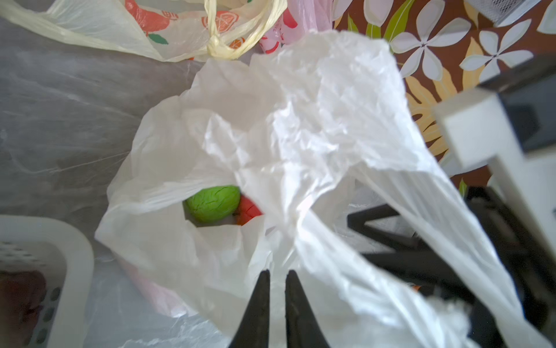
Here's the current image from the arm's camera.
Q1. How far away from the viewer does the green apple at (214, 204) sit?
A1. 24.9 centimeters

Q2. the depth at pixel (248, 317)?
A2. 6.6 centimeters

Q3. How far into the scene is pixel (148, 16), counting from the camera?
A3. 27.9 centimeters

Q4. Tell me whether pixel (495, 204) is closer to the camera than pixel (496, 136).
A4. No

